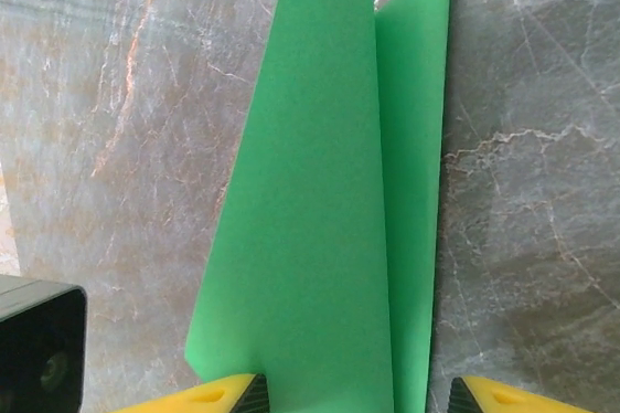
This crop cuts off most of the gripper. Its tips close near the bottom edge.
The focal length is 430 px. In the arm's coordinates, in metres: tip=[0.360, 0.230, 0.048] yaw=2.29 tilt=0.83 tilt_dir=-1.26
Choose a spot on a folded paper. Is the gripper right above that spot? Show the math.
Folded paper: pixel (331, 224)
Spot straight below the gripper: (359, 394)
Error right in the picture ≈ 0.000 m
Error up in the picture ≈ 0.038 m
Picture right, in the arm's axes = (cos(yaw), sin(yaw)) = (cos(2.29), sin(2.29)) = (-0.659, 0.752)
Picture up, in the arm's axes = (-sin(yaw), cos(yaw)) = (-0.752, -0.659)
Move = error right × picture right + error up × picture up = 0.000 × (-0.659, 0.752) + 0.038 × (-0.752, -0.659) = (-0.029, -0.025) m
Goal = tip + move = (0.360, 0.230) + (-0.029, -0.025) = (0.331, 0.205) m
Length of the move = √((-0.029)² + (-0.025)²) = 0.038 m
Lined up (within 0.02 m)? 0.038 ≥ 0.02, so no
